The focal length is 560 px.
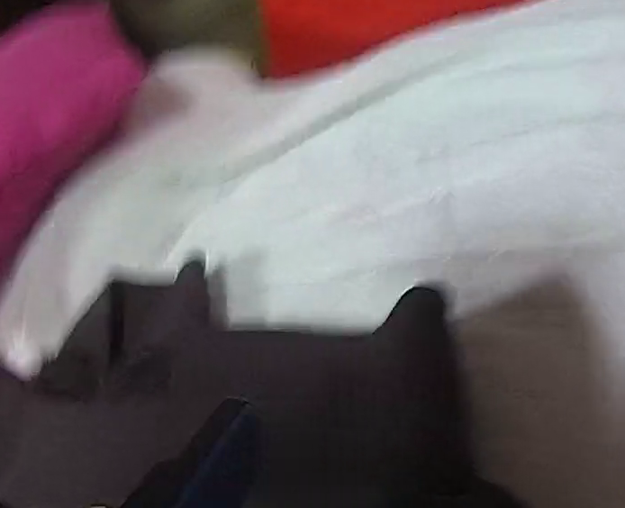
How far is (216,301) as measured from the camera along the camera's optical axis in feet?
1.116

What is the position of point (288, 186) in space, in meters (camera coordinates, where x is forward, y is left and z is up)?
(0.371, 0.017, 0.044)

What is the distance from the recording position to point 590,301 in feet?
0.622

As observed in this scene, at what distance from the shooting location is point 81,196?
459 millimetres

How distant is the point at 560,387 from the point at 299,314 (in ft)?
0.466

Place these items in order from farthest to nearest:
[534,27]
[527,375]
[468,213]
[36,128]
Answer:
[36,128] → [534,27] → [468,213] → [527,375]

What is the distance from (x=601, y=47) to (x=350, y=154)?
0.170 metres

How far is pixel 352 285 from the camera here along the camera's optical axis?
0.893ft

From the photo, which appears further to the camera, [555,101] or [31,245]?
[31,245]

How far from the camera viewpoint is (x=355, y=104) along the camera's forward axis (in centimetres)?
38.9

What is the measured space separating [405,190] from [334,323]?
0.275 feet

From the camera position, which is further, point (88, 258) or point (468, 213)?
point (88, 258)

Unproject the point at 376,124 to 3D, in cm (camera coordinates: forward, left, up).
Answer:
(35.4, -4.0, 8.4)

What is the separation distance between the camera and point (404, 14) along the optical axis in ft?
1.463

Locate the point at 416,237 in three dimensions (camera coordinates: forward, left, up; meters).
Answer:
(0.267, -0.051, 0.008)

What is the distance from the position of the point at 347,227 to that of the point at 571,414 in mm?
167

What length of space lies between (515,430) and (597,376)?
35mm

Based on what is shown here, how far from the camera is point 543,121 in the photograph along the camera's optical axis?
0.874 feet

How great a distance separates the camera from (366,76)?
0.403 meters

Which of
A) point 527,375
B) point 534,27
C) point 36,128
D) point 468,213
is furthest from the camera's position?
point 36,128

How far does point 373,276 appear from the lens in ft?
0.876

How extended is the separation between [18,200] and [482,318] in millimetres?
400
